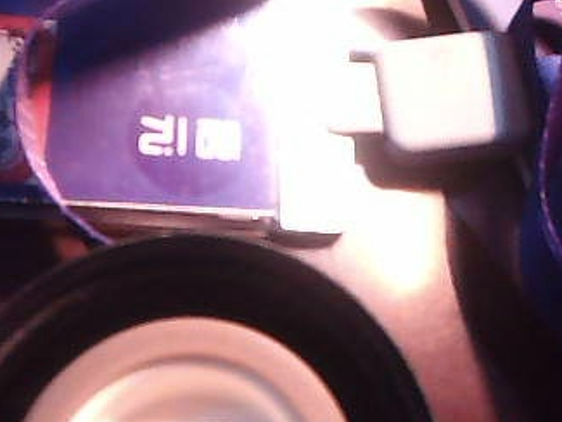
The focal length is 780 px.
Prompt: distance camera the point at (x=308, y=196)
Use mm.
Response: 150mm

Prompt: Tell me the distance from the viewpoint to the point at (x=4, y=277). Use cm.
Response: 13.6cm

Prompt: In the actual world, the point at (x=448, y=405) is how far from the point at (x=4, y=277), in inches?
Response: 3.2in

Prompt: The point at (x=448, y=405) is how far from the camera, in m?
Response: 0.143m

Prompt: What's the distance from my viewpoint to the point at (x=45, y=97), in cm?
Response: 14.5cm

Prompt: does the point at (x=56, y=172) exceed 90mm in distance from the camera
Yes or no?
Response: yes

